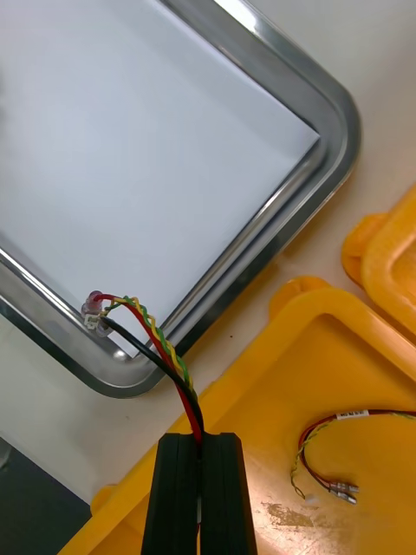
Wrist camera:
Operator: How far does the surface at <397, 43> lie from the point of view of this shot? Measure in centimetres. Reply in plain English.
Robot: The camera is 21.1 centimetres from the surface at <397, 43>.
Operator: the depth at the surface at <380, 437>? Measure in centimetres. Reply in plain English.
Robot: Its depth is about 26.2 centimetres.
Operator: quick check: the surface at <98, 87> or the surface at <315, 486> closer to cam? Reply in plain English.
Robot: It looks like the surface at <98, 87> is nearer.
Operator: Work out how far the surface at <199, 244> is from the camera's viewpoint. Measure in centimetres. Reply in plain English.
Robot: Estimated at 24.9 centimetres.
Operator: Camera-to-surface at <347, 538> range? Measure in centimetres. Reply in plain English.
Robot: 28.3 centimetres, roughly.
